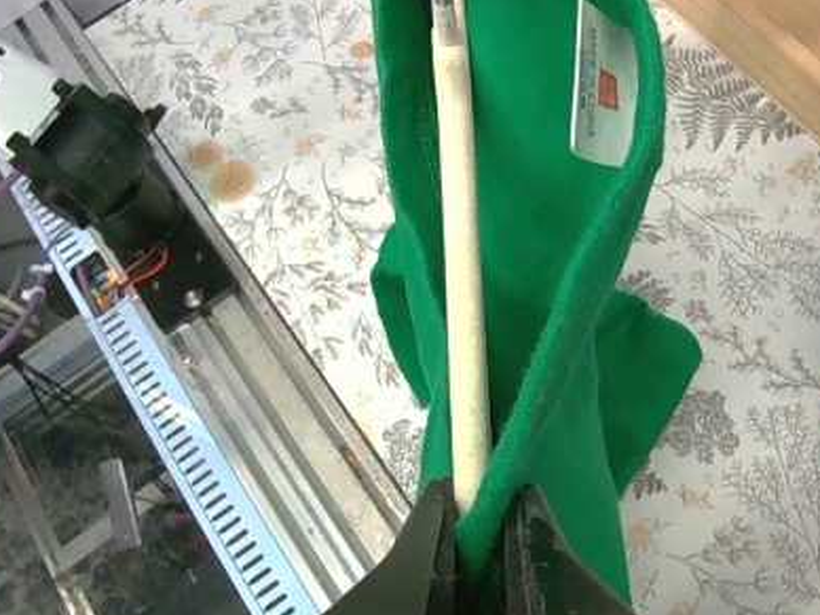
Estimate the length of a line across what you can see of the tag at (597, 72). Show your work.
Physical size ~ 1.2 cm
Opposite edges: (576, 71), (637, 74)
Apparent size = sqrt((637 - 576)**2 + (74 - 71)**2) = 61 px
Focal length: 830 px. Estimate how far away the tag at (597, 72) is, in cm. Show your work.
Depth = focal length * physical size / apparent size = 830 * 1.2 / 61 = 16.3 cm
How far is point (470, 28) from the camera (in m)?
0.17
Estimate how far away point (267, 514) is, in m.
0.59
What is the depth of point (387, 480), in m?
0.59
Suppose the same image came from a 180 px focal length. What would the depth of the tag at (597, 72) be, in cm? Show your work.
Depth = focal length * physical size / apparent size = 180 * 1.2 / 61 = 3.5 cm
